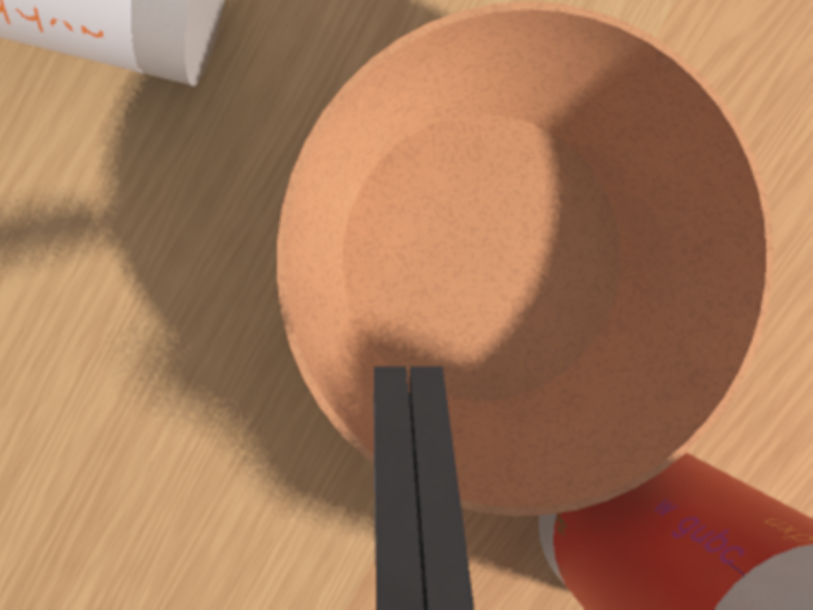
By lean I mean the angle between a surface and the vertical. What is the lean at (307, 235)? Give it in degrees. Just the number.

22

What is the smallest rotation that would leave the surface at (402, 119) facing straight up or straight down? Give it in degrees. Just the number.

58

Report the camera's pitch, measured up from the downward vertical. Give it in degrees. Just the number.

11

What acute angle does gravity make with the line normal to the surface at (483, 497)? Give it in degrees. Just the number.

84

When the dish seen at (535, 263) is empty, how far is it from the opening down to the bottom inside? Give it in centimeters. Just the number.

5

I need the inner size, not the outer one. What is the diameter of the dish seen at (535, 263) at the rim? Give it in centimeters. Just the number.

14

